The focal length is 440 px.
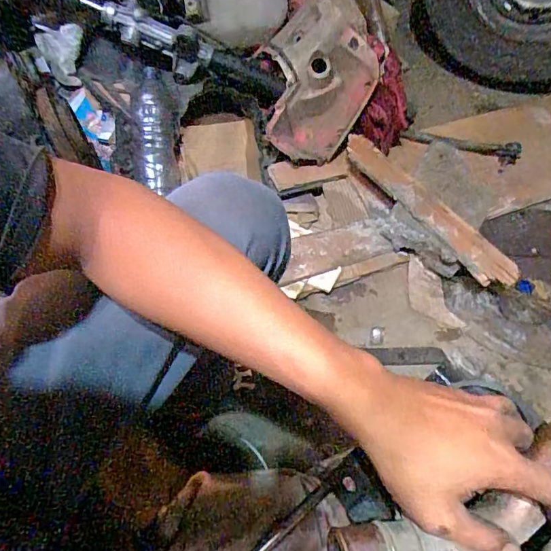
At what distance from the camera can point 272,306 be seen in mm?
308

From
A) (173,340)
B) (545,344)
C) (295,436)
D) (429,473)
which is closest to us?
(429,473)

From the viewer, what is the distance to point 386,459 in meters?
0.286

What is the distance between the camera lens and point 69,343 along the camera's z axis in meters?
0.379

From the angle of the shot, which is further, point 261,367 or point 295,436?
point 295,436

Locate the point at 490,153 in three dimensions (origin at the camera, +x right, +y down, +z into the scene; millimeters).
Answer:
(479, -275, 997)

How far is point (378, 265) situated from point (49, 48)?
808mm

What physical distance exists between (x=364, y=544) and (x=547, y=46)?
4.147 feet

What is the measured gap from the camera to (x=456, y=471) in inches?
11.21

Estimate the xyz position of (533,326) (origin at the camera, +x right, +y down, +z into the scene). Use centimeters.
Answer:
(48.2, 9.3, 85.6)

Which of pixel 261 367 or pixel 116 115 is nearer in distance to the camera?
pixel 261 367

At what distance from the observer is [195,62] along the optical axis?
2.860 ft

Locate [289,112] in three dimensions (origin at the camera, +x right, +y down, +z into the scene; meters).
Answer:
(0.028, -0.342, 0.908)

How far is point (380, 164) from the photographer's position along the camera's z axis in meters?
0.905

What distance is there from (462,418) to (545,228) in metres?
0.833

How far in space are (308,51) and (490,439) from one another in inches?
31.53

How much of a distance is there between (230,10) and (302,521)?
993 millimetres

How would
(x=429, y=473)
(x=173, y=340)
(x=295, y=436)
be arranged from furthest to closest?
(x=295, y=436)
(x=173, y=340)
(x=429, y=473)

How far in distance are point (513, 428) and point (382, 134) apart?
738 millimetres

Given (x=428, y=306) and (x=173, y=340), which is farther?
(x=428, y=306)

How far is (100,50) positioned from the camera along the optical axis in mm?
868

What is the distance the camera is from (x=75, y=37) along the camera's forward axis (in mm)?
850

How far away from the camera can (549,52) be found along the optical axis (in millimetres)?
1114
